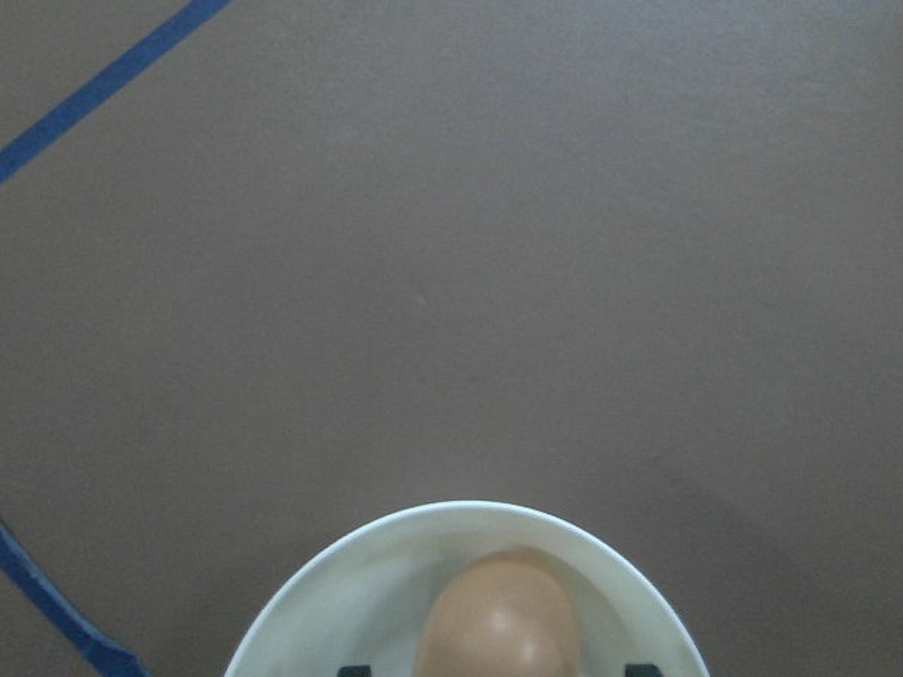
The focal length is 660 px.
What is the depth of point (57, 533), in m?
0.197
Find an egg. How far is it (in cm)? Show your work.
Position in the image: (502, 621)
Opposite edges: (429, 614), (576, 614)
Apparent span = 576 − 429 = 147 px
True span ≈ 3.9 cm
Distance = focal length × true span / apparent span = 660 × 3.9 / 147 = 17.5 cm
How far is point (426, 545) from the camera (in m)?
0.188
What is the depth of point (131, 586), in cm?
19.5
